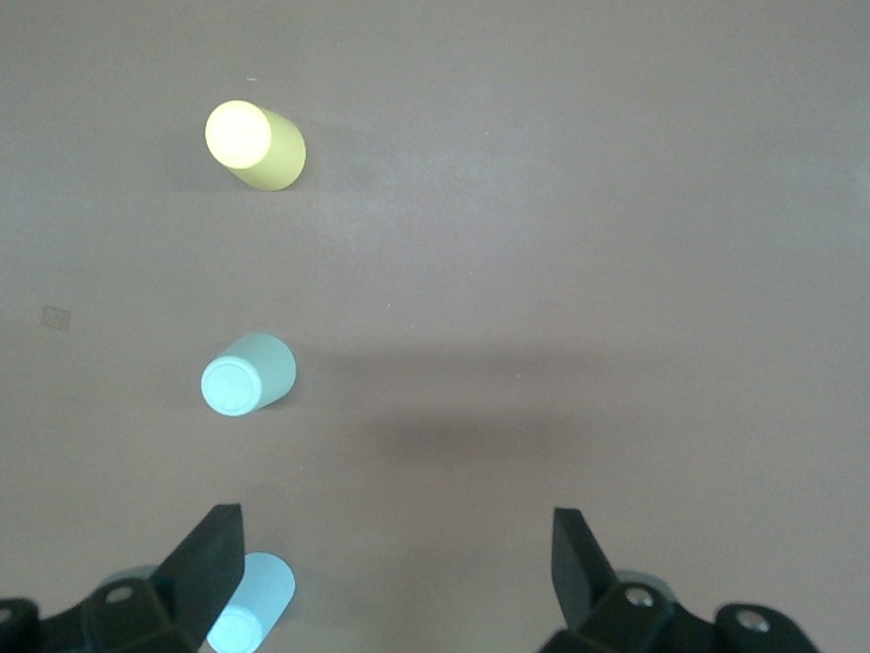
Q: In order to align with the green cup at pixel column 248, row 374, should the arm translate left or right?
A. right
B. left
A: B
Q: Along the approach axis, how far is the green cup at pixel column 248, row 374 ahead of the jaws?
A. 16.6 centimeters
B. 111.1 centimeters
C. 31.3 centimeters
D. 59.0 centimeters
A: C
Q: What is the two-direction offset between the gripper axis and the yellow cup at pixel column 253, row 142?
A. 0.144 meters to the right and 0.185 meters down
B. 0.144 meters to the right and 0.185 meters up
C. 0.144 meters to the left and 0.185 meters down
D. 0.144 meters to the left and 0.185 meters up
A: D
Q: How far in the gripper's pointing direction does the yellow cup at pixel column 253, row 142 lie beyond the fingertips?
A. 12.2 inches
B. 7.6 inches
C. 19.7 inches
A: A
